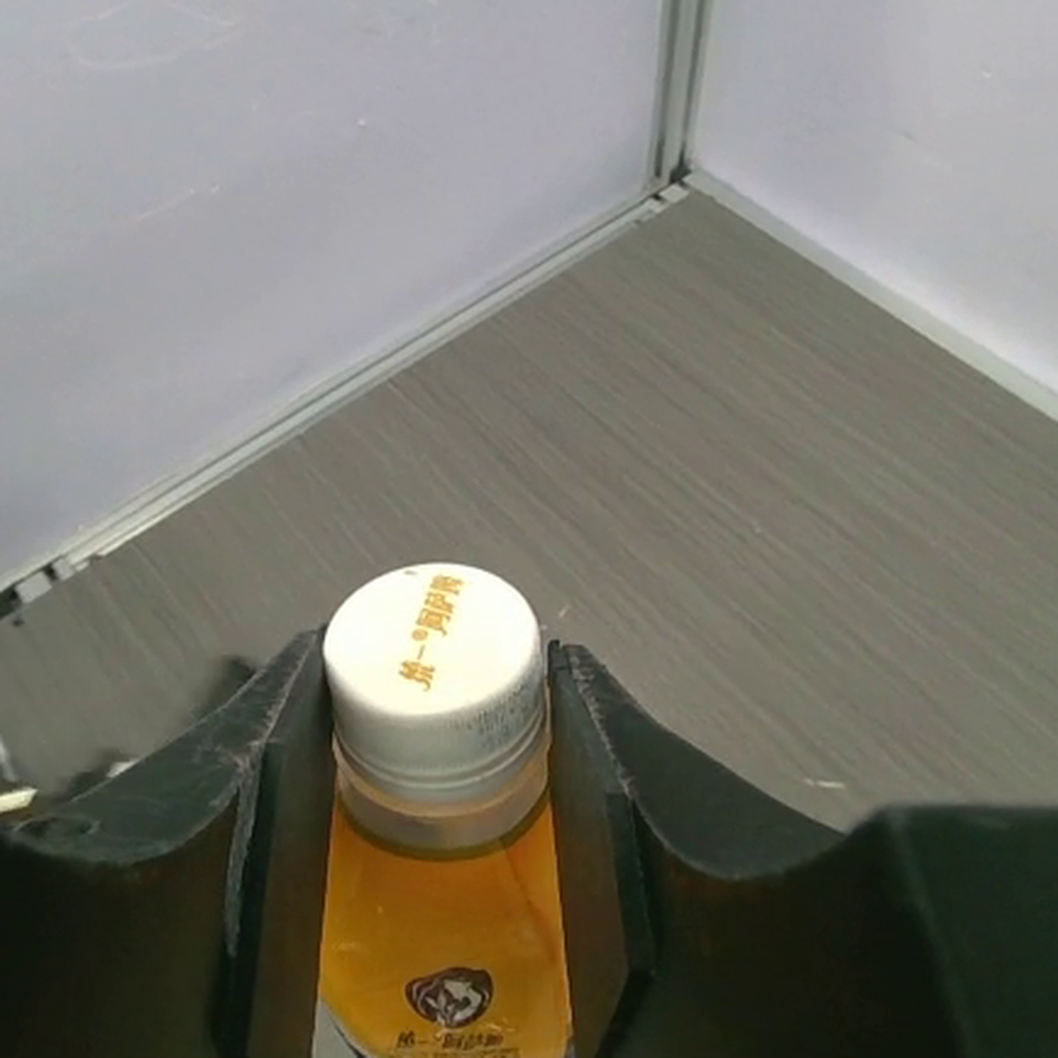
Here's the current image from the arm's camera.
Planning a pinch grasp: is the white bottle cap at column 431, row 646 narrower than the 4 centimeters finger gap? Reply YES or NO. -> YES
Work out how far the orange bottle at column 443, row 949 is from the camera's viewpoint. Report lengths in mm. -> ~134 millimeters
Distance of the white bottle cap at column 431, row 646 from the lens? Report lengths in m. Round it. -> ~0.12 meters
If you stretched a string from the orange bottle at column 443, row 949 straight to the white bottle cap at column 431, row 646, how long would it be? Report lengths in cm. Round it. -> ~5 centimeters
